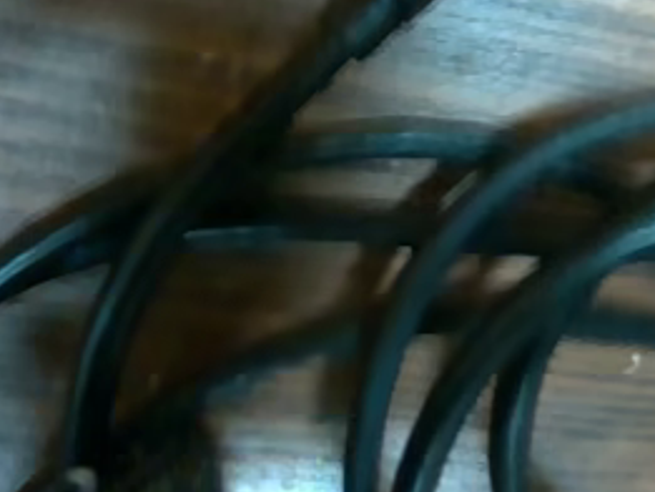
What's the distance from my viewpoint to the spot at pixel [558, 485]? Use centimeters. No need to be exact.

11

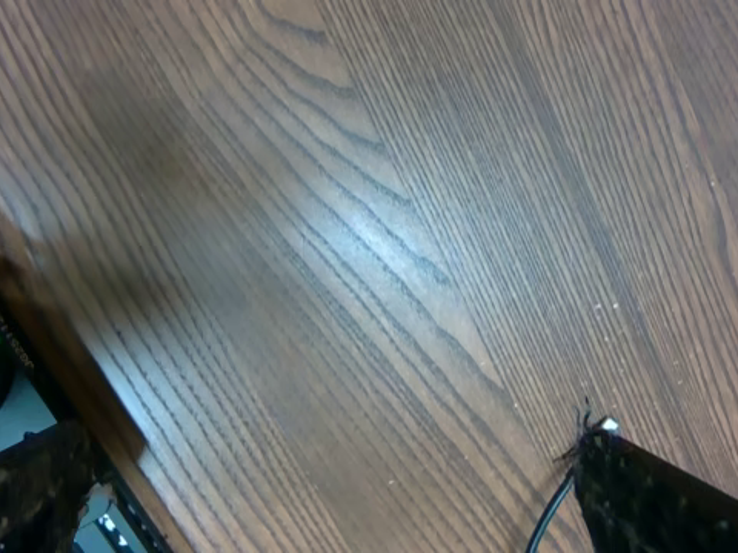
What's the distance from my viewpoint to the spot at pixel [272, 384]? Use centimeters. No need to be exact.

27

